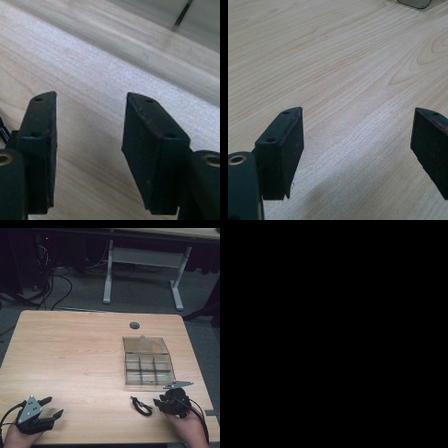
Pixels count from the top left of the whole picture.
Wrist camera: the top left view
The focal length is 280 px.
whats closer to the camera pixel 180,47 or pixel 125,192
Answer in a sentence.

Between pixel 125,192 and pixel 180,47, the nearer to the camera turns out to be pixel 125,192.

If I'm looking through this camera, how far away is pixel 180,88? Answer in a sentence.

The camera's distance to pixel 180,88 comes out to 136 millimetres.

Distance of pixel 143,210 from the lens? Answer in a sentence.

The distance between the lens and pixel 143,210 is 119 millimetres.

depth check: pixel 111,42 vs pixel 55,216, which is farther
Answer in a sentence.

In this photo, of pixel 111,42 and pixel 55,216, the more distant one is pixel 111,42.

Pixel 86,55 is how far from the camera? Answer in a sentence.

Relative to the camera, pixel 86,55 sits at a depth of 136 millimetres.

